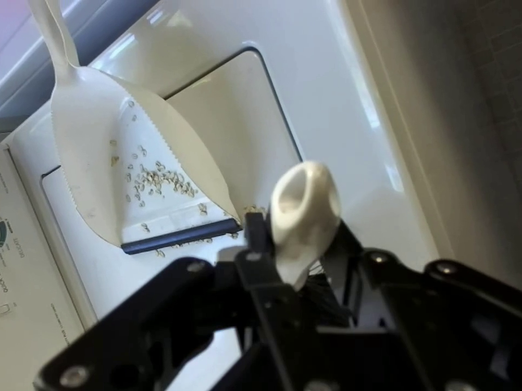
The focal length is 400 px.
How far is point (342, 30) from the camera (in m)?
0.308
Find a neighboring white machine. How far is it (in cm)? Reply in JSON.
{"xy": [284, 75], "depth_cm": 35.1}
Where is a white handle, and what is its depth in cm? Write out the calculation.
Pixel: (304, 208)
Endpoints: (272, 229), (340, 222)
Size in pixels = √((340 - 272)² + (229 - 222)²) = 68 px
Physical size ≈ 2.6 cm
Distance = focal length · physical size / size in pixels = 400 · 2.6 / 68 = 15.3 cm
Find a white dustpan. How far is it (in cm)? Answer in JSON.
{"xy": [115, 121], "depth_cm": 48.7}
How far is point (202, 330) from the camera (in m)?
0.120
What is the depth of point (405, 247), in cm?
32.8
